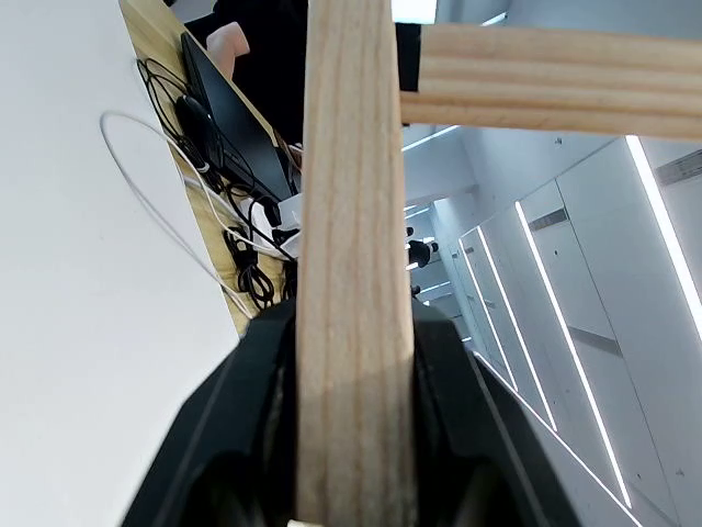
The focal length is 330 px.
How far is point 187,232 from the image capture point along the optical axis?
39.4 centimetres

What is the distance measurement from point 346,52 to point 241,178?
0.544 m

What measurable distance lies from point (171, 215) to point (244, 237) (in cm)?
15.3

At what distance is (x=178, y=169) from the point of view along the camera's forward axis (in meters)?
0.430

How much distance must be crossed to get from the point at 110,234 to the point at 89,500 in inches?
7.81

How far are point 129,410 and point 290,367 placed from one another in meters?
0.242

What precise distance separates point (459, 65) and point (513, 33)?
2.3cm

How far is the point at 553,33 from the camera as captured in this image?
113mm

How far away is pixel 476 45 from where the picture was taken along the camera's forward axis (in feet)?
0.368

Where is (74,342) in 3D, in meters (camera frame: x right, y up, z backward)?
(-0.186, -0.040, -0.224)

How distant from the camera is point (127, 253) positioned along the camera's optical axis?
0.969 ft

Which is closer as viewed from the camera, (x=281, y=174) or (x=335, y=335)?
(x=335, y=335)

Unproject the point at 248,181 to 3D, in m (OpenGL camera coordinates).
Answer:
(-0.189, 0.186, -0.616)

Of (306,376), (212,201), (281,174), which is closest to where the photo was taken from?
(306,376)

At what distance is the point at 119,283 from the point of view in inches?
10.87

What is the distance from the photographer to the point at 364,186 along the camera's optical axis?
8.1cm

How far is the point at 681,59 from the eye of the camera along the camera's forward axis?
0.112 metres

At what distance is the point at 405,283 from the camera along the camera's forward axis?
75 millimetres

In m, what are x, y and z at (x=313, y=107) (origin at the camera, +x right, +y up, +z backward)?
(-0.010, 0.046, -0.088)

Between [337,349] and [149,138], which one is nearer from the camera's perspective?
[337,349]

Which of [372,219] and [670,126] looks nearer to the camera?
[372,219]

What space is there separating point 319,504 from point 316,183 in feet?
0.229

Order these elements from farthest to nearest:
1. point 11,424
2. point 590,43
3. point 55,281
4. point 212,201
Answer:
1. point 212,201
2. point 55,281
3. point 11,424
4. point 590,43
